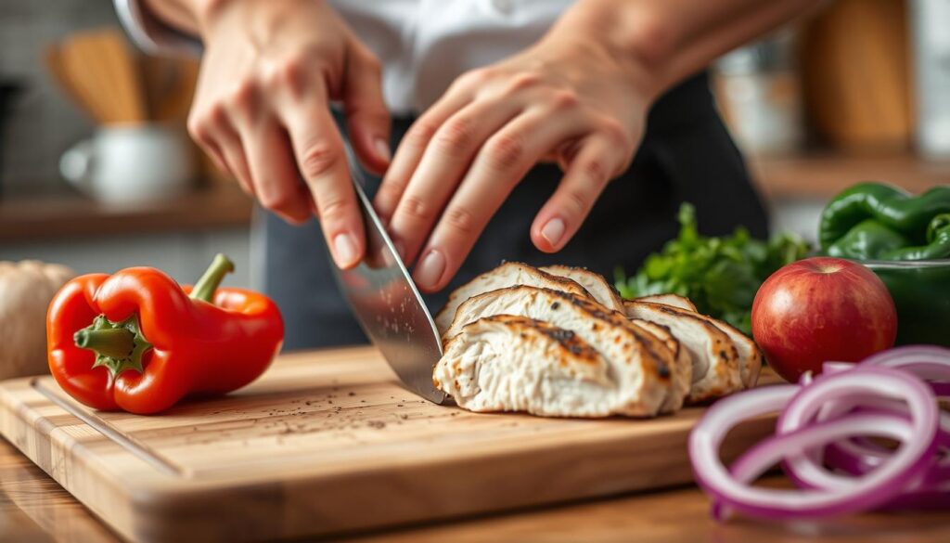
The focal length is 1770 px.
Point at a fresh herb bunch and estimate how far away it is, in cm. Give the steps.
Position in the image: (713, 269)
Endpoints: (617, 278), (806, 252)
Size in pixels = √((806 - 617)² + (278 - 252)²) = 191 px
Real size ≈ 11.4 cm
Depth = focal length · real size / size in pixels = 1770 · 11.4 / 191 = 105.6 cm
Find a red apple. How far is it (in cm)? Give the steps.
Position in the image: (821, 316)
Endpoints: (752, 327), (893, 303)
Size in pixels = √((893 - 752)² + (327 - 303)²) = 143 px
Real size ≈ 6.9 cm
Depth = focal length · real size / size in pixels = 1770 · 6.9 / 143 = 85.4 cm
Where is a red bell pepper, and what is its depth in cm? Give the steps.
Position in the image: (157, 339)
Endpoints: (46, 344), (282, 331)
Size in pixels = √((282 - 46)² + (344 - 331)²) = 236 px
Real size ≈ 11.9 cm
Depth = focal length · real size / size in pixels = 1770 · 11.9 / 236 = 89.2 cm
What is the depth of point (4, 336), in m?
0.982
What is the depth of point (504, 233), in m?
1.173
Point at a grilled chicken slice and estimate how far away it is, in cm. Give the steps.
Position in the image: (596, 330)
Endpoints: (481, 294), (669, 380)
Size in pixels = √((669 - 481)² + (380 - 294)²) = 207 px
Real size ≈ 9.4 cm
Depth = focal length · real size / size in pixels = 1770 · 9.4 / 207 = 80.4 cm
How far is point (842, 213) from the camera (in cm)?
99.9
